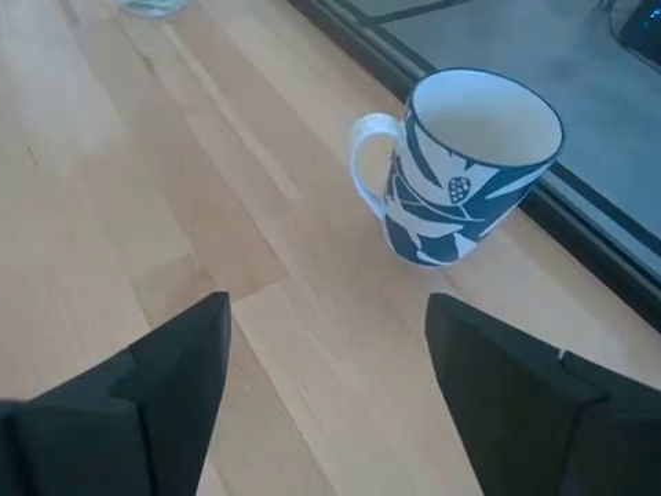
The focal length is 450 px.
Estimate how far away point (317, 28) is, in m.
0.500
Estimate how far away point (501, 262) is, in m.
0.325
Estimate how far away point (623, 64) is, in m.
2.336
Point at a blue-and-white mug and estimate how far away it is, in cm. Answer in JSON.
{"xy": [481, 132], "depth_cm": 28.8}
